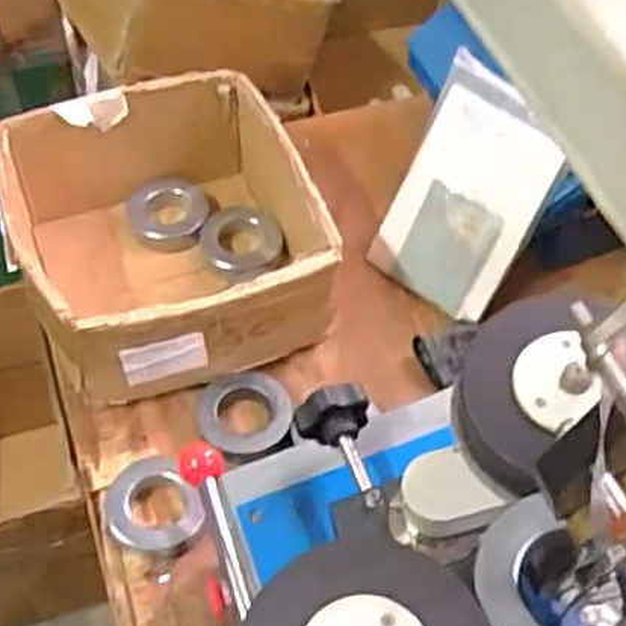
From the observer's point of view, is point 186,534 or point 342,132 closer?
point 186,534

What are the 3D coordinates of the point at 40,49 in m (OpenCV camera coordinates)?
(-0.610, -0.589, 1.912)

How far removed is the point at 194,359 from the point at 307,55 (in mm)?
561

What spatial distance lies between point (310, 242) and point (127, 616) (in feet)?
1.41

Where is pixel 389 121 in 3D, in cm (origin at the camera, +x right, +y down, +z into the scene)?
(11.8, -29.5, 130.6)

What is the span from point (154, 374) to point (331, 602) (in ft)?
1.75

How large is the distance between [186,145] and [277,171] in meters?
0.14

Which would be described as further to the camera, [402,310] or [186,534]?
[402,310]

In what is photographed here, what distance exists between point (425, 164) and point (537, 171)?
14.6 cm

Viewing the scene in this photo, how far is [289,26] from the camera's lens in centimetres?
121.5

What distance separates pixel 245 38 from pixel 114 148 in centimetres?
27.9

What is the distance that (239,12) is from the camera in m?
1.18

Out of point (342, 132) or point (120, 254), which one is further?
point (342, 132)

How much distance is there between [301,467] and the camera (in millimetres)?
725

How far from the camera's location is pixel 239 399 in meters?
0.98

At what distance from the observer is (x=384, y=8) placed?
5.214 feet

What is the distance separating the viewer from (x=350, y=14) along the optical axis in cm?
159.3

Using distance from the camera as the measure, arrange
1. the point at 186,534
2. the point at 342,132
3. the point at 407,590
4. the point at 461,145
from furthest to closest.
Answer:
the point at 342,132 > the point at 461,145 > the point at 186,534 > the point at 407,590

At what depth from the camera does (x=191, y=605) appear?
0.83 metres

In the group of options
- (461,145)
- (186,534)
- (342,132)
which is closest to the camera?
(186,534)

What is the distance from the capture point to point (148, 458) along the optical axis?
90.7 centimetres

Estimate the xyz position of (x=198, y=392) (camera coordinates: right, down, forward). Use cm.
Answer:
(-13.3, 9.3, 97.7)

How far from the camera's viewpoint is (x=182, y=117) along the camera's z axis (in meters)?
1.06
